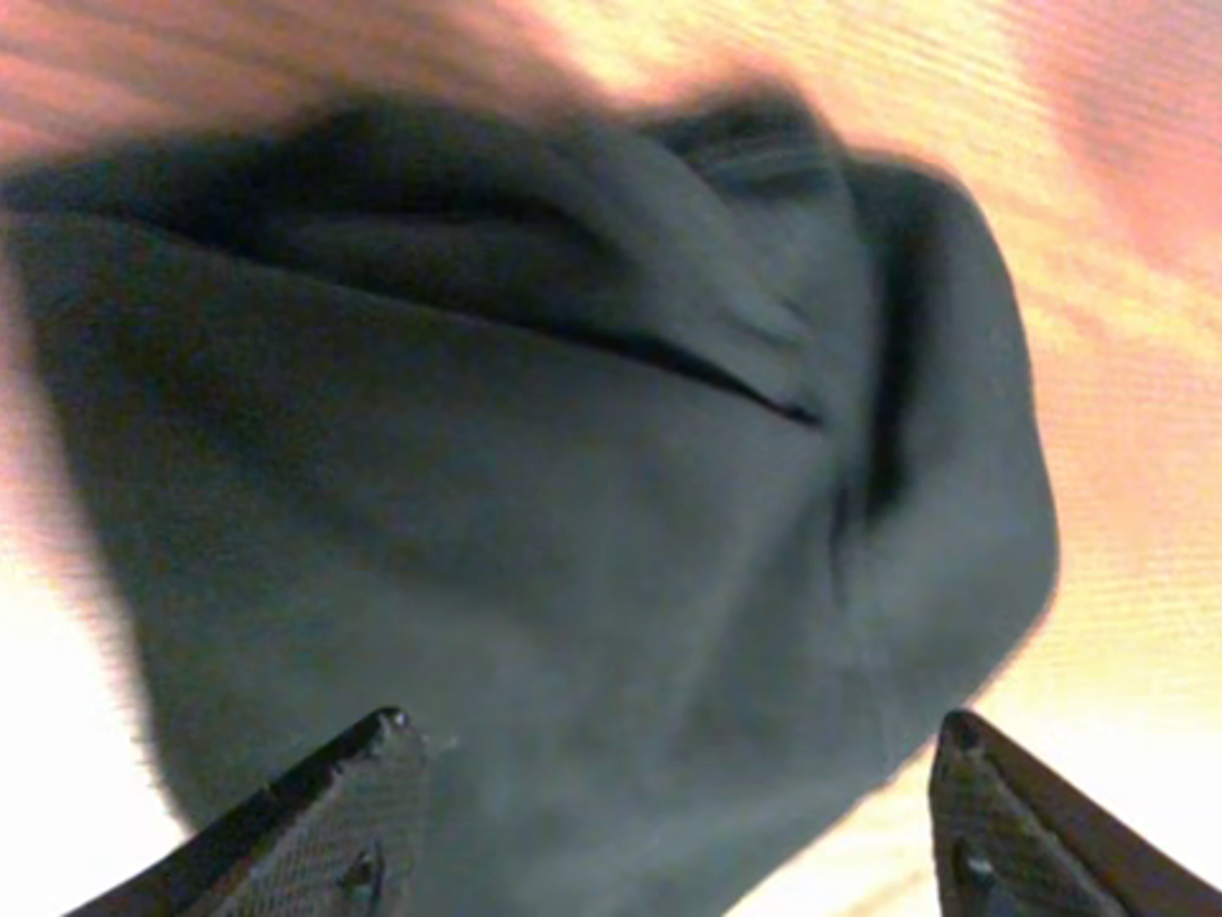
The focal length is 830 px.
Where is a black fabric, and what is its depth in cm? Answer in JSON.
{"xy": [543, 406], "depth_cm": 21.4}
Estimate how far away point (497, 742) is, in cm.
21.2
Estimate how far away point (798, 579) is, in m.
0.253
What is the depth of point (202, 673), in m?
0.186
